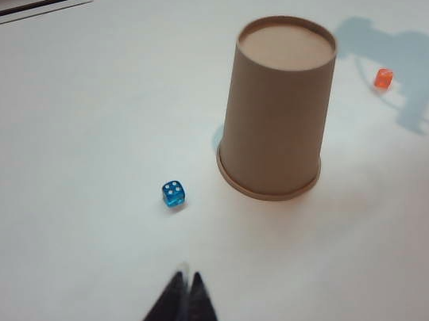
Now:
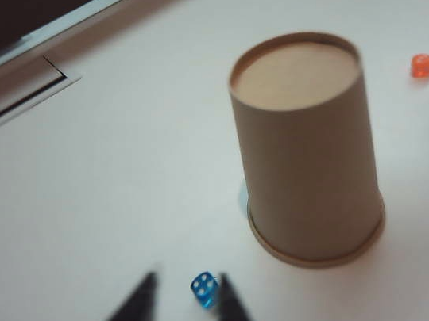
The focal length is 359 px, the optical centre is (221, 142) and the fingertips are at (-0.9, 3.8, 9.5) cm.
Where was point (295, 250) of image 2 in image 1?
[247, 181]
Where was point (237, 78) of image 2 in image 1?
[244, 36]
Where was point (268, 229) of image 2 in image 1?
[232, 162]
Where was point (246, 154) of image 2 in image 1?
[234, 98]
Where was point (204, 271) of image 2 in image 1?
[175, 180]
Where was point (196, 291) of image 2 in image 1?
[166, 191]
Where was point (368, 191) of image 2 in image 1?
[312, 150]
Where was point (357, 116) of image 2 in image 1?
[322, 89]
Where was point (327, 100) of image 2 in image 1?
[306, 70]
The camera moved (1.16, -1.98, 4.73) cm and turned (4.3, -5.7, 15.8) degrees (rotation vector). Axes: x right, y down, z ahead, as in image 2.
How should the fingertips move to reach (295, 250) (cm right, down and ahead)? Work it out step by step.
Match in image 1: (247, 181)
Lens distortion: small
With the camera's turn undone = (247, 181) rotated by (-4.3, 5.7, -15.8) degrees = (297, 195)
Shift in y = 195 - 250 = -55 px
Pixels from centre = 195 - 142 = 53 px
Depth = (focal length * move down - pixels from centre * move ahead) / shift = (359 * (-1.98) - 53 * 4.73) / (-55) = (-710.82 - 250.69) / (-55) = -961.51 / (-55) = 17.5 cm
Right of the camera = (x - centre x) * depth / focal length = (295 - 221) * 17.5 / 359 = 3.6 cm
Down from the camera = (y - centre y) * depth / focal length = (250 - 142) * 17.5 / 359 = 5.3 cm
Offset = (right, down, depth) - fingertips = (3.6, 5.3, 17.5) - (-0.9, 3.8, 9.5) = (4.5, 1.5, 8.0) cm
Would the fingertips close on that exact spot? no
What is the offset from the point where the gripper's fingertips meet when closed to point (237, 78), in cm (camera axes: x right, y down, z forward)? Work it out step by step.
Match in image 1: (244, 36)
Lens distortion: small
With the camera's turn undone = (244, 36) rotated by (-4.3, 5.7, -15.8) degrees = (253, 57)
Shift in y = 57 - 78 = -21 px
Pixels from centre = 57 - 142 = -85 px
Depth = (focal length * move down - pixels from centre * move ahead) / shift = (359 * (-1.98) - (-85) * 4.73) / (-21) = (-710.82 - (-402.05)) / (-21) = -308.77 / (-21) = 14.7 cm
Right of the camera = (x - centre x) * depth / focal length = (237 - 221) * 14.7 / 359 = 0.7 cm
Down from the camera = (y - centre y) * depth / focal length = (78 - 142) * 14.7 / 359 = -2.6 cm
Offset = (right, down, depth) - fingertips = (0.7, -2.6, 14.7) - (-0.9, 3.8, 9.5) = (1.6, -6.4, 5.2) cm
Would the fingertips close on that exact spot? no
